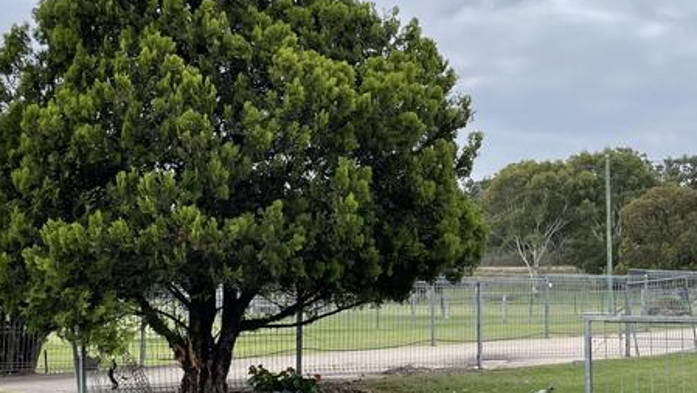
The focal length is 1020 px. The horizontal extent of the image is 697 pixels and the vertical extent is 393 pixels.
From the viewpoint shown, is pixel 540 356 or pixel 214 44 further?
pixel 540 356

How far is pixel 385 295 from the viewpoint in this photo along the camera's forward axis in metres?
13.9

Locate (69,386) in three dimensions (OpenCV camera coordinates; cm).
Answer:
(-500, 339, 1808)

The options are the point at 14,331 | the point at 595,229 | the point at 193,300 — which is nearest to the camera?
the point at 193,300

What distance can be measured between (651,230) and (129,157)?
52.1m

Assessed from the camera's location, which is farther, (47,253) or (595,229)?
(595,229)

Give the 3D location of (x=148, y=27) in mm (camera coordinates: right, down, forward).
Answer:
(-2385, -2016, 11946)

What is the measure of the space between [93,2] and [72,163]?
2.03 meters

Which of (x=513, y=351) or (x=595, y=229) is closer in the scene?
(x=513, y=351)

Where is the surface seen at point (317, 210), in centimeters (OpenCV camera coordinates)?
(-36, 16, 1165)

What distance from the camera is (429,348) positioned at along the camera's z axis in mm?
23673

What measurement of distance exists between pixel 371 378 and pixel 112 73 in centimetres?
844

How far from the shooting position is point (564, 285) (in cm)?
2522

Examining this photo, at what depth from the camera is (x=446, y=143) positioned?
12817mm

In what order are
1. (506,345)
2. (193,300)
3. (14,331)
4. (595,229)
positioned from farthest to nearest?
(595,229)
(506,345)
(14,331)
(193,300)

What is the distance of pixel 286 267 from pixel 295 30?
3359mm

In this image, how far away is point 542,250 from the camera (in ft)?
249

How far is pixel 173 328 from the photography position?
15.6m

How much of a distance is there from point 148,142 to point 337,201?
7.45 ft

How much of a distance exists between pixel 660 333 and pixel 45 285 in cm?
1636

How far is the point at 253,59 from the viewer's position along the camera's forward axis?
12.3m

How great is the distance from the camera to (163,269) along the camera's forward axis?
37.0 ft

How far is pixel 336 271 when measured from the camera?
11895 millimetres
